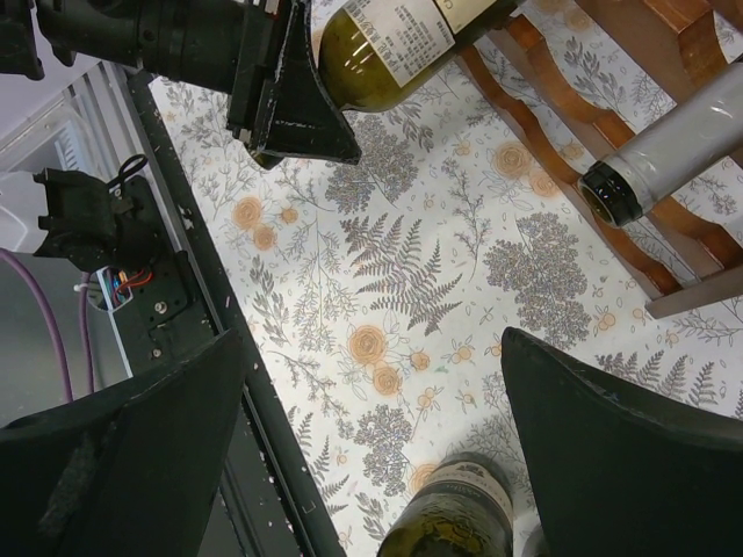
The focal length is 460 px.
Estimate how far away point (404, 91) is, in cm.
31.4
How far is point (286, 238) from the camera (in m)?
0.517
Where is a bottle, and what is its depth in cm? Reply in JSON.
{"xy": [700, 132], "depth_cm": 17.0}
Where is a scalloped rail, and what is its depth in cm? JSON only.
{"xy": [651, 275], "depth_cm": 36.6}
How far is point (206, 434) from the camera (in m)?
0.116
